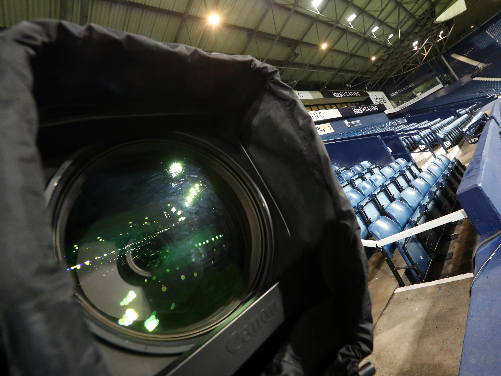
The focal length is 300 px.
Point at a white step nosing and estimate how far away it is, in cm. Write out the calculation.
Position in the image: (434, 282)
Edge pixels: (393, 293), (472, 275)
Apparent size = √((472 − 393)² + (293 − 275)²) = 81 px
Actual size ≈ 75.0 cm
Depth = focal length × actual size / apparent size = 300 × 75.0 / 81 = 277.8 cm
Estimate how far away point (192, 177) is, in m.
1.623
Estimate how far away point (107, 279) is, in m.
1.446
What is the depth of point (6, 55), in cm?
120.5
